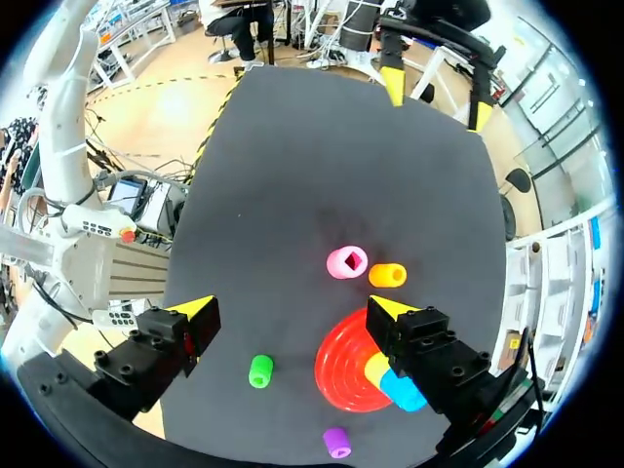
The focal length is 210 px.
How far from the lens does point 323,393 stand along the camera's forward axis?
20.2cm

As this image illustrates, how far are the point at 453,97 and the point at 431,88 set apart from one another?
590 mm

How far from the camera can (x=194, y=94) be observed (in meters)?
1.180

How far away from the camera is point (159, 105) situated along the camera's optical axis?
1136 millimetres

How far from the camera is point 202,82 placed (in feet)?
4.022

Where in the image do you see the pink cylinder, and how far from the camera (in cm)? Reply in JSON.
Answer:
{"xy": [347, 261], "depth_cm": 23.7}

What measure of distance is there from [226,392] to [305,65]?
2.050 m

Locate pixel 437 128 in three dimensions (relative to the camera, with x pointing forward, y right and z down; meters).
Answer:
(0.344, 0.305, -0.222)

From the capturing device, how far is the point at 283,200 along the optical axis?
284 mm

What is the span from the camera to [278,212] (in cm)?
27.9

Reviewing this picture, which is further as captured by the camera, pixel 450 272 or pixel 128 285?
pixel 128 285

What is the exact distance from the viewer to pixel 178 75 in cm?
126.2

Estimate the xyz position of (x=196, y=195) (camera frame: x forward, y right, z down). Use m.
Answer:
(0.280, -0.156, -0.049)

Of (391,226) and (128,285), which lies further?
(128,285)

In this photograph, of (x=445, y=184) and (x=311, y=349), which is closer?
(x=311, y=349)

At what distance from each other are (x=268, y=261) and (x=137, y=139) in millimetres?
1538

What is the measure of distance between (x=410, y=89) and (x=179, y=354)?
2173mm

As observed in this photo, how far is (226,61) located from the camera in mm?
1325
